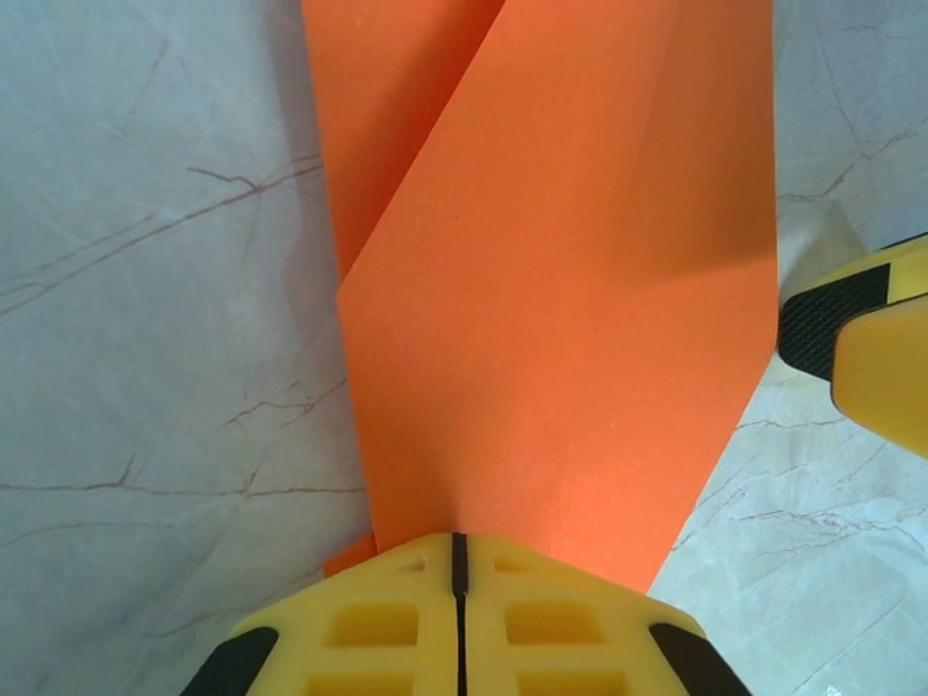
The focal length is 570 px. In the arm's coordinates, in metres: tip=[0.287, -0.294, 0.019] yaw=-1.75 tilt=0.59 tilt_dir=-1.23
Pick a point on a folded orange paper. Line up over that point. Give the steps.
Folded orange paper: at (567, 290)
Where the gripper would land: (451, 557)
Error right in the picture ~ 0.018 m
Error up in the picture ~ 0.044 m
Picture right, in the arm's axes = (cos(yaw), sin(yaw)) = (cos(-1.75), sin(-1.75)) = (-0.178, -0.984)
Picture up, in the arm's axes = (-sin(yaw), cos(yaw)) = (0.984, -0.178)
Move = error right * picture right + error up * picture up = 0.018 * (-0.178, -0.984) + 0.044 * (0.984, -0.178) = (0.040, -0.026) m
Goal = tip + move = (0.287, -0.294) + (0.040, -0.026) = (0.327, -0.320) m
Distance to move = sqrt(0.040**2 + (-0.026)**2) = 0.048 m
Lined up to begin with (within 0.02 m)? 0.048 >= 0.02, so no
